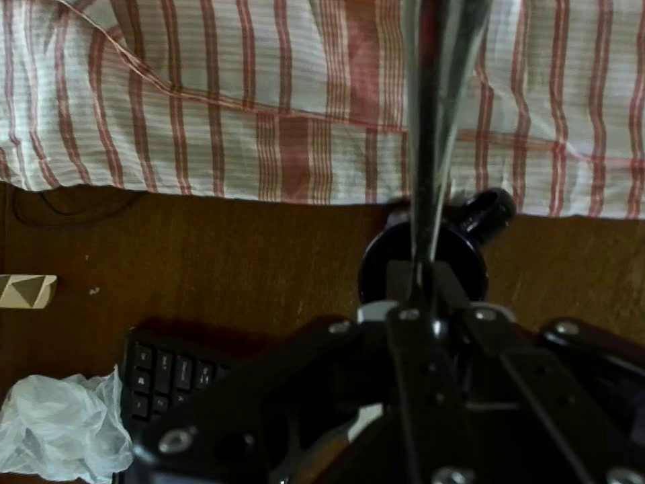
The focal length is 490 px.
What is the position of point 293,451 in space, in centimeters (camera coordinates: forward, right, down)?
(10.7, -0.6, 4.5)

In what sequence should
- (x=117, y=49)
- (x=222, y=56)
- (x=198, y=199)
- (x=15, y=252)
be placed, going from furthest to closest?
(x=15, y=252) > (x=198, y=199) > (x=222, y=56) > (x=117, y=49)

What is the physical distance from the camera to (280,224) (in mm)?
413

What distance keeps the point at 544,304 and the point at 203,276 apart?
0.942 ft

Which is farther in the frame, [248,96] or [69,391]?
[69,391]

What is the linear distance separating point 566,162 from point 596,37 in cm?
8.8

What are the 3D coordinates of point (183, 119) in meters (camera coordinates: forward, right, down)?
(0.382, -0.108, -0.095)

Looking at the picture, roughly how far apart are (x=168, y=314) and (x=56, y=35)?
24.0 cm

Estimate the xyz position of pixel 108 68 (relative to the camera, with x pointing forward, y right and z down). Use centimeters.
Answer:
(36.9, -15.9, -12.9)

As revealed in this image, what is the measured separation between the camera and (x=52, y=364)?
18.42 inches

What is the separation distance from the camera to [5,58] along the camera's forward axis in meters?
0.40

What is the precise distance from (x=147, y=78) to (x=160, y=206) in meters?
0.11

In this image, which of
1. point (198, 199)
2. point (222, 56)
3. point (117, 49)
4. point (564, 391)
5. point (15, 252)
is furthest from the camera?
point (15, 252)

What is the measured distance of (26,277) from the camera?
441mm

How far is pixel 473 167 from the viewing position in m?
0.38

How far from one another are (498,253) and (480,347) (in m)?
0.30

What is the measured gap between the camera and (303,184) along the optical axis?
15.70 inches

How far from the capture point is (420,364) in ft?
0.32

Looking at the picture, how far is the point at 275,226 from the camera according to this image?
0.41 meters

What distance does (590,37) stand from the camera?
13.68 inches

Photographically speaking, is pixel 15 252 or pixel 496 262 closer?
pixel 496 262

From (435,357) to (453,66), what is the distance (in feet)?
0.27
